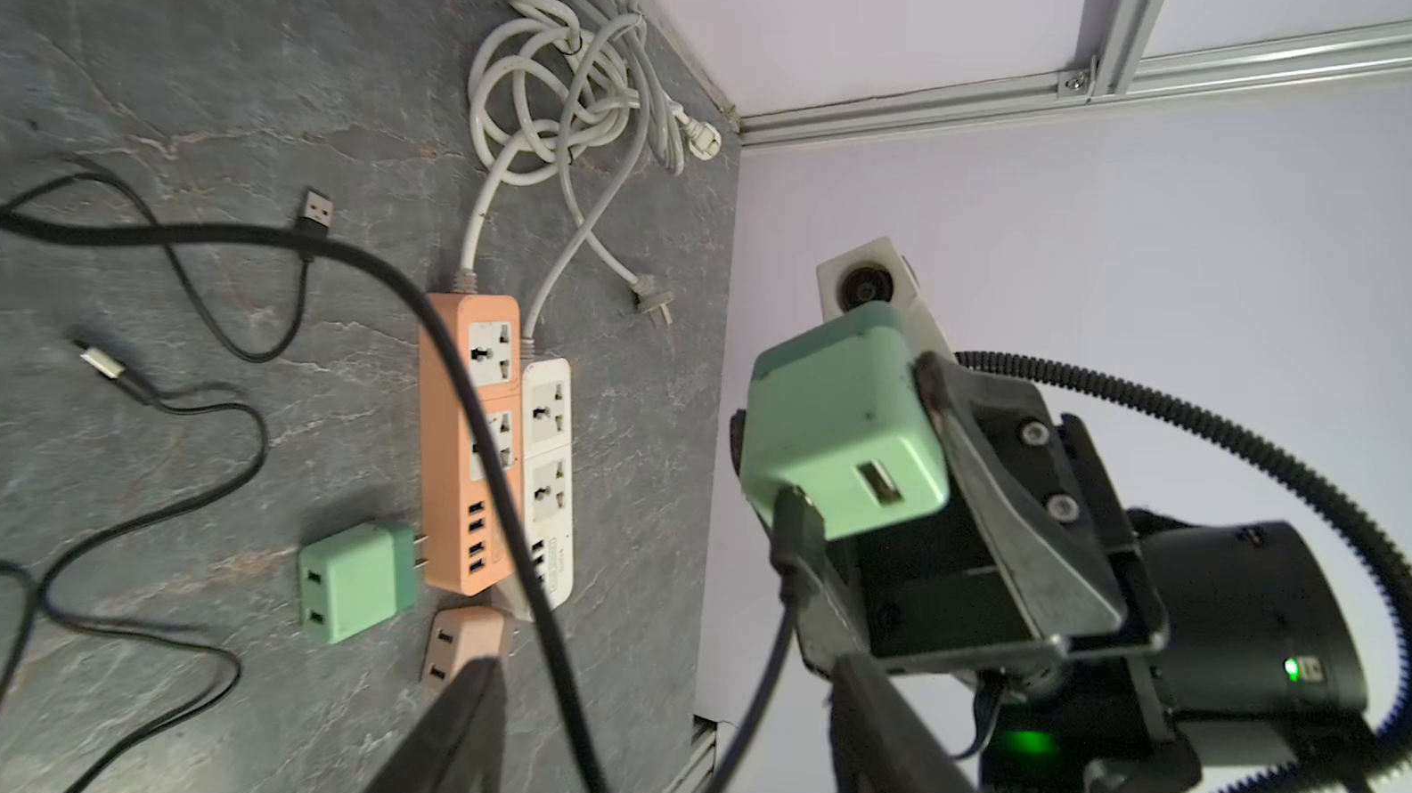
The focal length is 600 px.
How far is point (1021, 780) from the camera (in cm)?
21.3
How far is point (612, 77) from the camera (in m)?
0.464
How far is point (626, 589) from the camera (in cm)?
55.4
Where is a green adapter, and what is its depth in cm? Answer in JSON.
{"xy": [836, 422], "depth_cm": 11.9}
